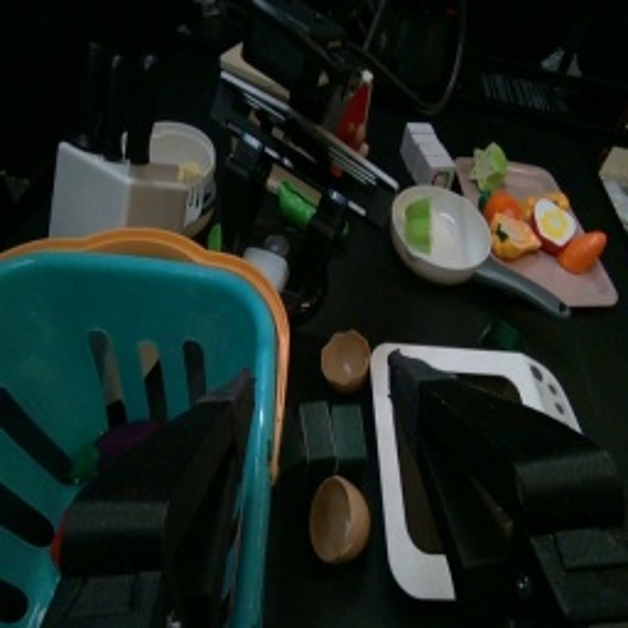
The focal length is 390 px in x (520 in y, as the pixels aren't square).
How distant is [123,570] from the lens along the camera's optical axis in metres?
0.069

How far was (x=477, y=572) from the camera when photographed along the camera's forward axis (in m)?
0.099

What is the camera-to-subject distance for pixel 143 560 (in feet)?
0.225

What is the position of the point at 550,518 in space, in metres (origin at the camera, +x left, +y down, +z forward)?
(-0.044, 0.028, 0.071)

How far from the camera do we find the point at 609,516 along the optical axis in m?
0.071

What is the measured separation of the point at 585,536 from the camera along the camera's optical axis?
7.1 cm

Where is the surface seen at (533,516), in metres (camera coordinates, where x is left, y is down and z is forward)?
(-0.040, 0.028, 0.070)

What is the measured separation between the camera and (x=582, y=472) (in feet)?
0.236

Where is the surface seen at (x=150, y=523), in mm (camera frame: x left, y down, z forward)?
(30, 28, 69)

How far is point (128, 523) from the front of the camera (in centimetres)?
7.0

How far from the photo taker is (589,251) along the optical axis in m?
0.497

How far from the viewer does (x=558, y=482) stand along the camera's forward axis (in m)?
0.071
